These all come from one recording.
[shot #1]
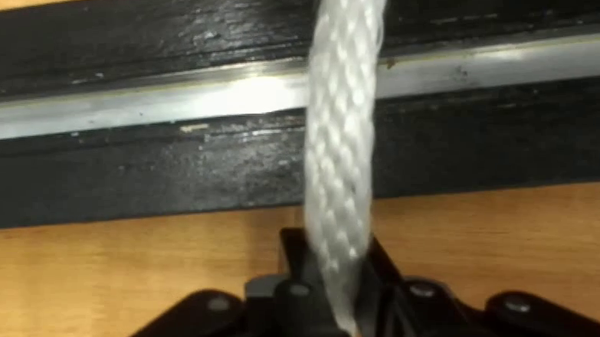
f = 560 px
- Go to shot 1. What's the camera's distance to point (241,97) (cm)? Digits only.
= 16.3
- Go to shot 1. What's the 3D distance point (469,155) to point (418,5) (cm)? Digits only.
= 4.4
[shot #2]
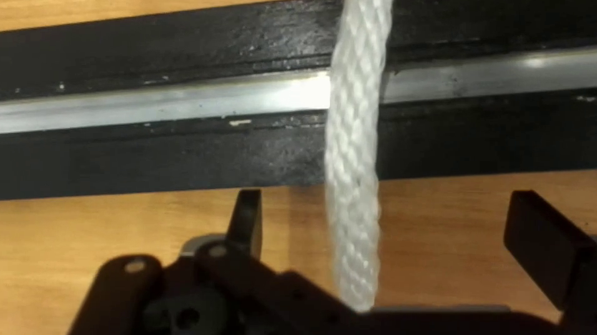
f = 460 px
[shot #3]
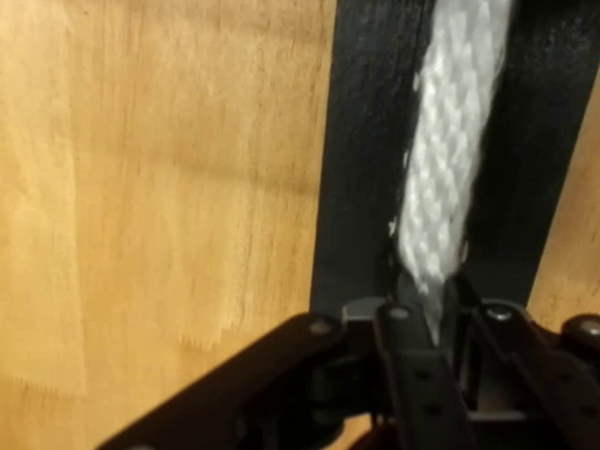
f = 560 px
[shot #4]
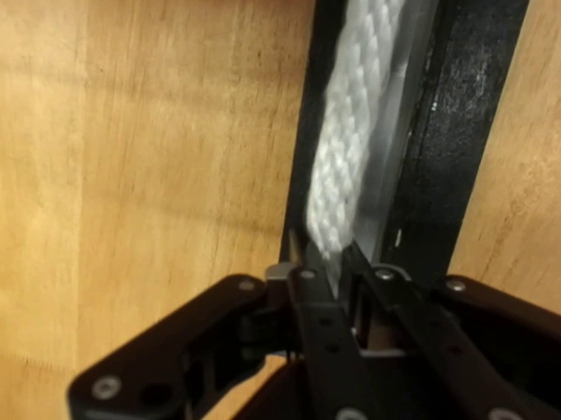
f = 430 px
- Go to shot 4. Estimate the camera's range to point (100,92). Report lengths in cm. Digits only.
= 22.7
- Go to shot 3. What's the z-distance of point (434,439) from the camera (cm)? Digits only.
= 7.9
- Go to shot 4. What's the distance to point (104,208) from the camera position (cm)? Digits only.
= 25.0
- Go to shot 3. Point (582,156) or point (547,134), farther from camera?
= point (582,156)
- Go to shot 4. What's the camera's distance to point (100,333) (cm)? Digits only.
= 28.2
